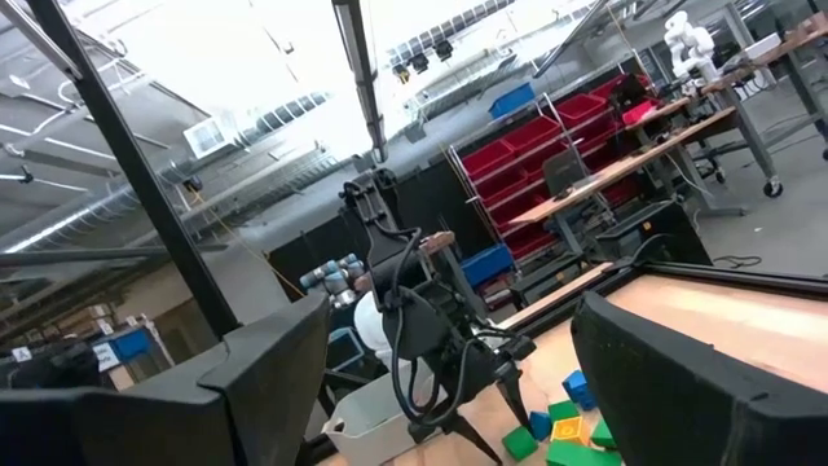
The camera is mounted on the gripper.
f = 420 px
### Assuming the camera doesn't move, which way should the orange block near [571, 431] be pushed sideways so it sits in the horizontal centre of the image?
Left.

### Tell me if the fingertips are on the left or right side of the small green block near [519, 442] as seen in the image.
Left.

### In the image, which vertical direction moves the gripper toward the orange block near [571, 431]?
Down.

